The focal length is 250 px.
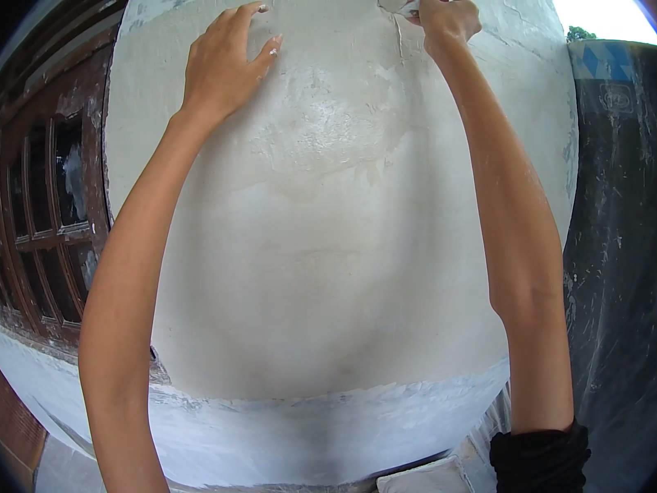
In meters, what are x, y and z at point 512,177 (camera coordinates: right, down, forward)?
(0.139, -0.053, 0.148)

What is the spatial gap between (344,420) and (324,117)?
0.581 metres

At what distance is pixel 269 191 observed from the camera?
287mm

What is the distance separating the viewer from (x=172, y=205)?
17.2cm

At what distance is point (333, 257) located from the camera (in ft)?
1.077

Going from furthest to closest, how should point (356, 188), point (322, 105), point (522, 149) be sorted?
1. point (356, 188)
2. point (322, 105)
3. point (522, 149)

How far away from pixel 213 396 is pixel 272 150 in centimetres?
44.7

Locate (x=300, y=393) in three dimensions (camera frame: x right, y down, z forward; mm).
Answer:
(-53, 274, 413)

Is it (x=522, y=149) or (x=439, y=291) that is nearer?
(x=522, y=149)

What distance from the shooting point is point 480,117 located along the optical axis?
16.1 centimetres

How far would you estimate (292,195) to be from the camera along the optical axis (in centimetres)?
29.4

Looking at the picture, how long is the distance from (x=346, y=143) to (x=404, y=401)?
1.744ft

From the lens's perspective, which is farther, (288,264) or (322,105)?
(288,264)

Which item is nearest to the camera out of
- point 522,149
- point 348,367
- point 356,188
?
point 522,149

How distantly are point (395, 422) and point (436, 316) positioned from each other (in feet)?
1.126

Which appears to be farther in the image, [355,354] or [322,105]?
[355,354]

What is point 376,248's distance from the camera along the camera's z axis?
1.095 ft

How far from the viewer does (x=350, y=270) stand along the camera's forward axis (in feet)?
1.113

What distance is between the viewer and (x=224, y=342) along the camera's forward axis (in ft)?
1.132

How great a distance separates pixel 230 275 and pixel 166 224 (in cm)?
15.3

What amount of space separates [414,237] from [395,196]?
0.217ft

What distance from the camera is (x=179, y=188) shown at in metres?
0.176

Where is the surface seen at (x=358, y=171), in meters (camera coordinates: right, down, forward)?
(0.036, -0.091, 0.296)
